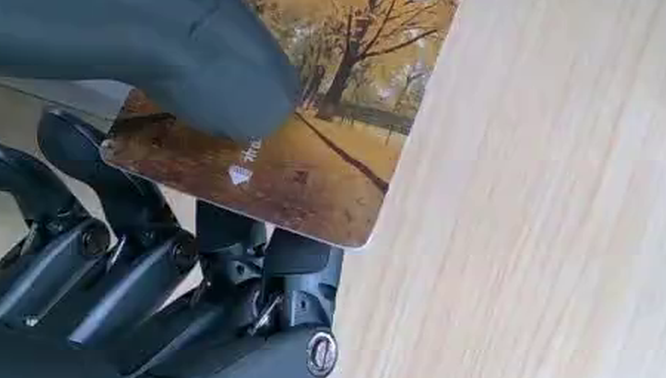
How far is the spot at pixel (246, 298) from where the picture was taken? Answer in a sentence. Seen from the camera, the spot at pixel (246, 298) lies at a depth of 12.9 centimeters.
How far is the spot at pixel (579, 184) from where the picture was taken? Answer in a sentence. The range from the camera to the spot at pixel (579, 184) is 26.1 centimeters.
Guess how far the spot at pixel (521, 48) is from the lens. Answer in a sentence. The spot at pixel (521, 48) lies at roughly 23.7 centimeters from the camera.
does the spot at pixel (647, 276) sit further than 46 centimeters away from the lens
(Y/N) N.
